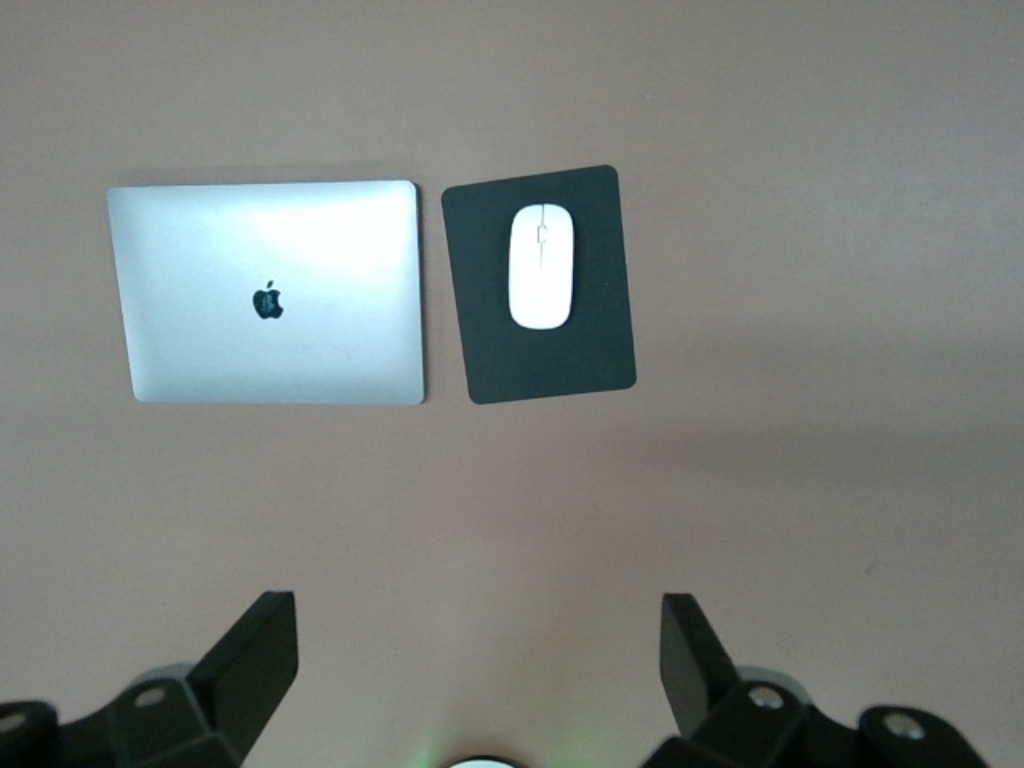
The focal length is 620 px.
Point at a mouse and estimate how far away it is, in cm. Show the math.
Location: (541, 244)
Edge pixels: (541, 203), (541, 328)
Span in the image = 328 - 203 = 125 px
True span ~ 11.4 cm
Depth = focal length * true span / span in the image = 620 * 11.4 / 125 = 56.5 cm
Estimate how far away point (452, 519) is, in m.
0.641
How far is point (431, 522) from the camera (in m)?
0.643
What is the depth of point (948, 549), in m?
0.614
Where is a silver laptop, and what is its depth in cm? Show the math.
Location: (268, 292)
Edge pixels: (123, 299), (420, 292)
Span in the image = sqrt((420 - 123)**2 + (299 - 292)**2) = 297 px
True span ~ 30.1 cm
Depth = focal length * true span / span in the image = 620 * 30.1 / 297 = 62.8 cm
